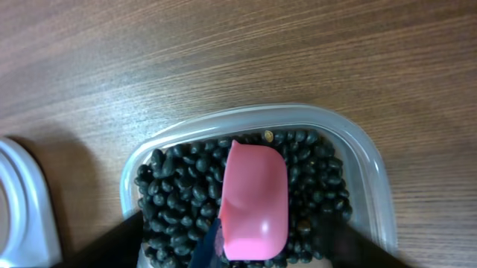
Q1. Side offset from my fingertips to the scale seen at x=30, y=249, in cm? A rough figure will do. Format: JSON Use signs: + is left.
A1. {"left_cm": 23}

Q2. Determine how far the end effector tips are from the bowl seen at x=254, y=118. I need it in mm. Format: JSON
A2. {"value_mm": 59}

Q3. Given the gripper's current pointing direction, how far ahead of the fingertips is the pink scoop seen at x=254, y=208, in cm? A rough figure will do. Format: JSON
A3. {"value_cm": 3}

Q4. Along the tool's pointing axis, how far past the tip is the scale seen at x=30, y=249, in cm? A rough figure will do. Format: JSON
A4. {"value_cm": 12}

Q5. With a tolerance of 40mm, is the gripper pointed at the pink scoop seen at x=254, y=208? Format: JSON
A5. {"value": true}

